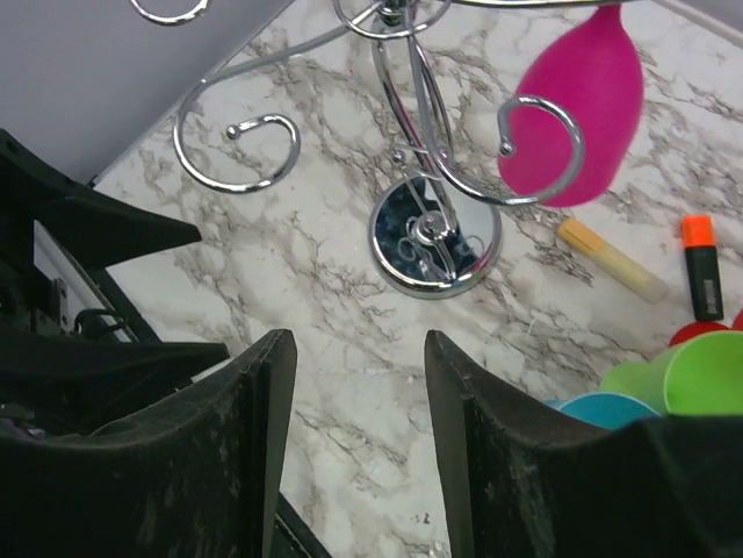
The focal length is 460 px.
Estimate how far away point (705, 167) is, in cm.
48.0
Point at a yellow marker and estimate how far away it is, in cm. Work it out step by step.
Location: (618, 264)
Endpoints: (561, 224), (662, 296)
Size in the image = sqrt((662 - 561)^2 + (296 - 224)^2) = 124 px
Actual size: about 12.1 cm
Depth = focal length * actual size / size in the image = 460 * 12.1 / 124 = 44.9 cm
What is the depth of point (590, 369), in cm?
44.7
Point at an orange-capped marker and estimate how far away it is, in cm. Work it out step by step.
Location: (698, 231)
Endpoints: (695, 216), (710, 319)
Size in the image = sqrt((710 - 695)^2 + (319 - 216)^2) = 104 px
Actual size: about 10.4 cm
Depth = focal length * actual size / size in the image = 460 * 10.4 / 104 = 46.0 cm
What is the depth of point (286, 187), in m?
0.56
